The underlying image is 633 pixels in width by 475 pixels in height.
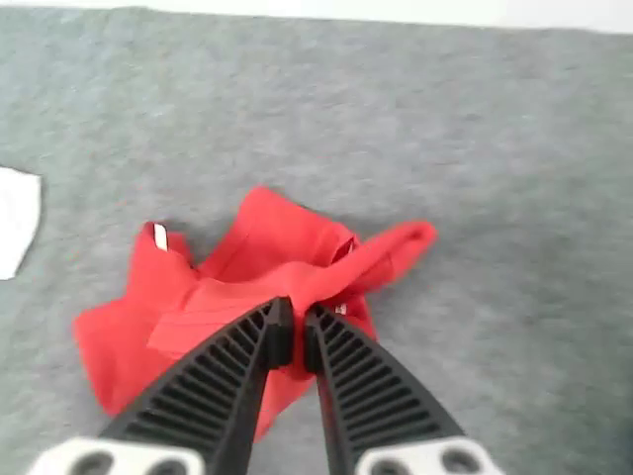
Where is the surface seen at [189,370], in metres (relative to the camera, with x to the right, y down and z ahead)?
(-0.030, 0.029, 0.099)

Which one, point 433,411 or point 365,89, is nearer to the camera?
point 433,411

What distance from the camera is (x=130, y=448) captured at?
73 mm

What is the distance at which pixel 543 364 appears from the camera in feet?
1.019

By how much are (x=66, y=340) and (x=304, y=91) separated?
0.291 m

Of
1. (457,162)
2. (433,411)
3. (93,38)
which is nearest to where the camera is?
(433,411)

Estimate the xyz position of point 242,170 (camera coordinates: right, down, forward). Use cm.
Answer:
(-7.2, -5.9, 38.7)

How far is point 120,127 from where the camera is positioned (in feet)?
1.373

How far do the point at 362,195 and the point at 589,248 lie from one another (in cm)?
17.2

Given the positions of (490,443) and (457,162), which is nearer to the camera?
(490,443)

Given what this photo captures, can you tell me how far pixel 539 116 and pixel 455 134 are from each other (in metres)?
0.067

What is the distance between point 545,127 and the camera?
1.169 ft

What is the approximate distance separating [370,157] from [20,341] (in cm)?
33.0

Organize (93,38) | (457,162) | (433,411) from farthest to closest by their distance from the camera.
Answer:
(93,38)
(457,162)
(433,411)

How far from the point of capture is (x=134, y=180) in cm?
40.0

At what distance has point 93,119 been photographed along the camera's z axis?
42.6 centimetres

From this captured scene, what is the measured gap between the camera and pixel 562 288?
322 millimetres

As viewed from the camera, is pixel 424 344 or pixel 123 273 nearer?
pixel 424 344

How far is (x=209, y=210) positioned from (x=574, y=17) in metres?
0.350

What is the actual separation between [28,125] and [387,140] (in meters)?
0.349

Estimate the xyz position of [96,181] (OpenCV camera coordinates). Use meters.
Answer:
(-0.207, -0.051, 0.405)

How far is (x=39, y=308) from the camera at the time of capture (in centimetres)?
37.7

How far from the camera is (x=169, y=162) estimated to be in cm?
40.0
